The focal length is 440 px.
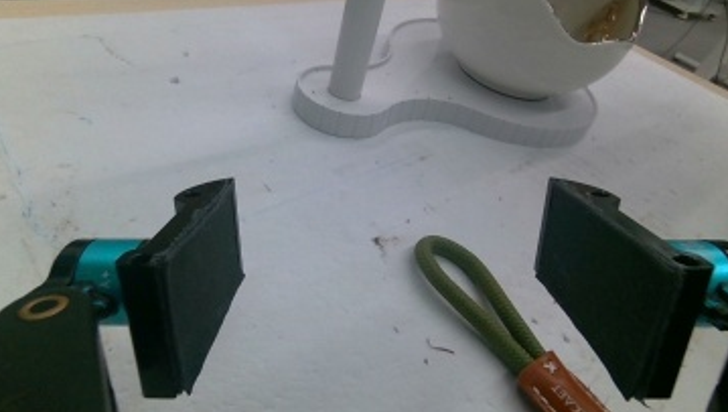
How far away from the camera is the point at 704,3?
11.705 ft

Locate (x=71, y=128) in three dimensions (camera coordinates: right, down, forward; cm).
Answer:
(-14.0, -3.7, 20.5)

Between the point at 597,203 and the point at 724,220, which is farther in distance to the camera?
the point at 724,220

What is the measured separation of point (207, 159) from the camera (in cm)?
21.3

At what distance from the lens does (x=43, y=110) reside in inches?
8.23

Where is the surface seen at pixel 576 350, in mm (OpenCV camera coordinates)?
(88, 60, 184)

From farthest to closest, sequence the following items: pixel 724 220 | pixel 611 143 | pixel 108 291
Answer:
pixel 611 143
pixel 724 220
pixel 108 291

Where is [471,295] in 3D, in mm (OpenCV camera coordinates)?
(46, 38, 190)

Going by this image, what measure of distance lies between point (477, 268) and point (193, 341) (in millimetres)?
142

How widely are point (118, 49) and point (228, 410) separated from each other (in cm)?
23.3

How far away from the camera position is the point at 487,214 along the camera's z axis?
0.236 meters

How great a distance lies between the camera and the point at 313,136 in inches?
9.71

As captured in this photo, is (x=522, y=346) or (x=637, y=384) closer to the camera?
(x=637, y=384)

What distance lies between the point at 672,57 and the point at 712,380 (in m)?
3.406

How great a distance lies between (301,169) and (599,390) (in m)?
0.161

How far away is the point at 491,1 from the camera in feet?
0.864

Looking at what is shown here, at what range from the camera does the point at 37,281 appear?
0.484 feet

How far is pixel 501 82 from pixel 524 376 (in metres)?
0.207

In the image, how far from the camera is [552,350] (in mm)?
181

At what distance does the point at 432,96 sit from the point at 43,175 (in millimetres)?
217

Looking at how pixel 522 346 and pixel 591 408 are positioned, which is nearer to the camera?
pixel 591 408

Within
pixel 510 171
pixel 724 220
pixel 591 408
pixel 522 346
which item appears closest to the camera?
pixel 591 408

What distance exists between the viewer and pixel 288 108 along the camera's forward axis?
0.860 ft
